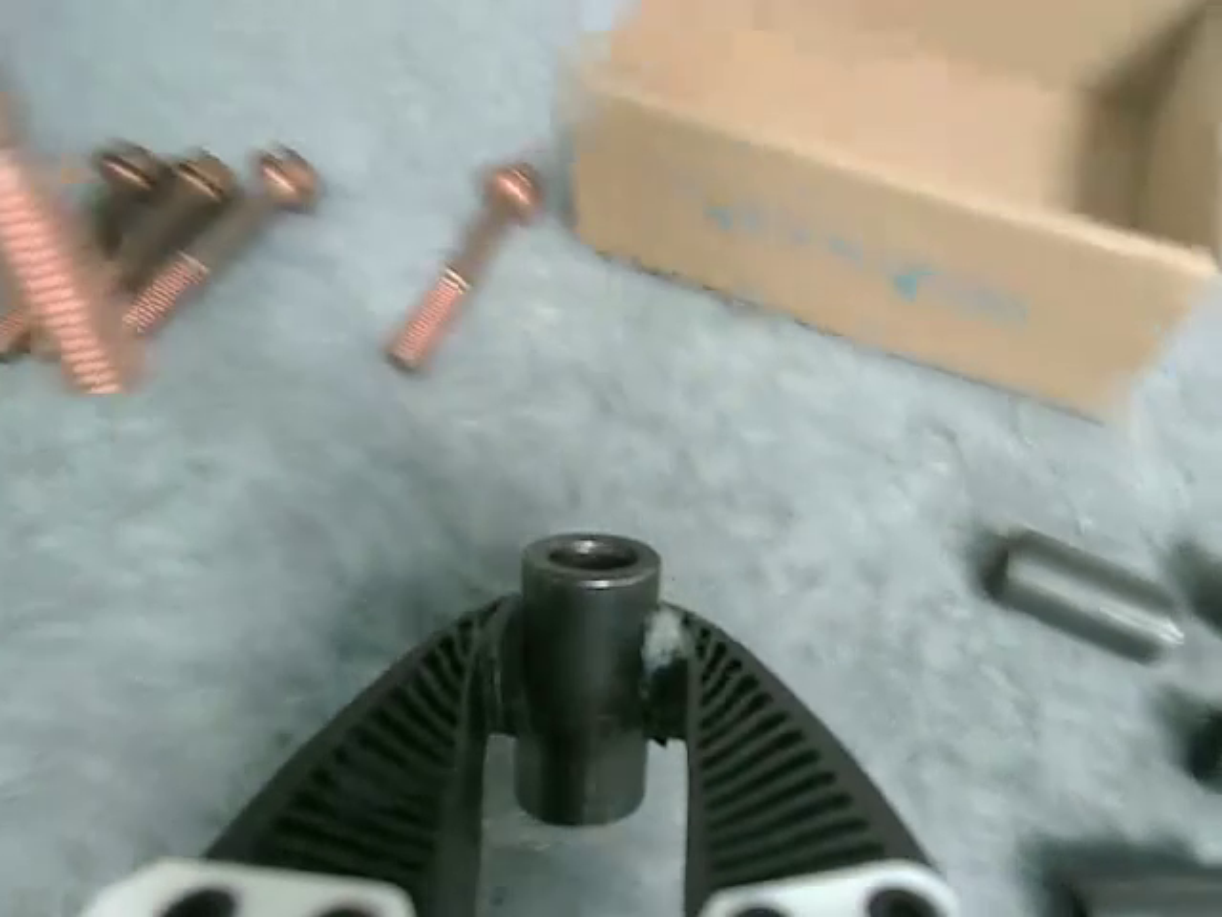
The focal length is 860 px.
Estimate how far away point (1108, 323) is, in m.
0.198
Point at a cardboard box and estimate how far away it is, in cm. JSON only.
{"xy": [978, 220], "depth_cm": 19.2}
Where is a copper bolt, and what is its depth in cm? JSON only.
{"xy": [510, 186], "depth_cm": 25.1}
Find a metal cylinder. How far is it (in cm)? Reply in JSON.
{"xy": [592, 587], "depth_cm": 10.9}
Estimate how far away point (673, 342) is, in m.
0.238
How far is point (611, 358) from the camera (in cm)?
23.4
